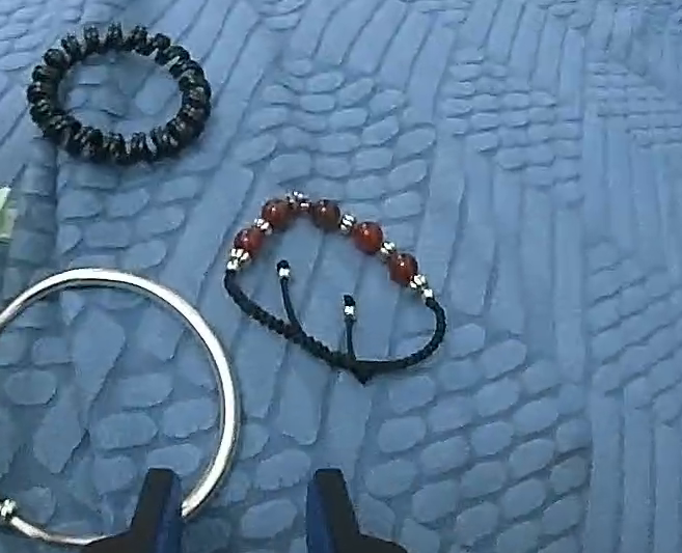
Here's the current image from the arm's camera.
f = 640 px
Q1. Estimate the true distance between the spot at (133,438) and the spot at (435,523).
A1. 2.7 inches

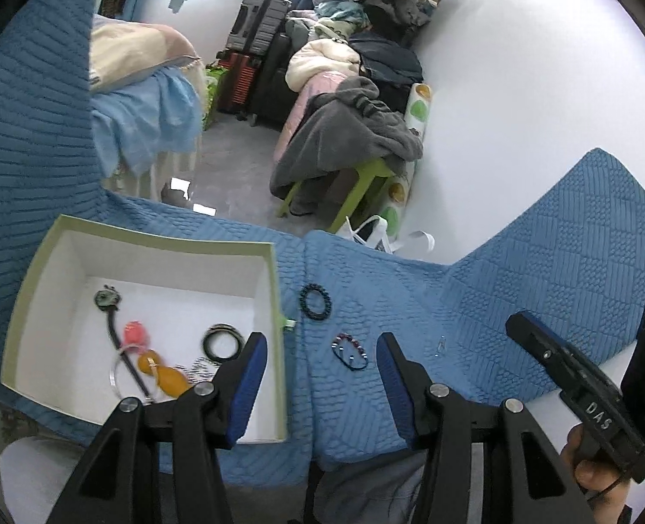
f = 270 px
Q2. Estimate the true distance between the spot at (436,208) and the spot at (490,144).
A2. 11.4 inches

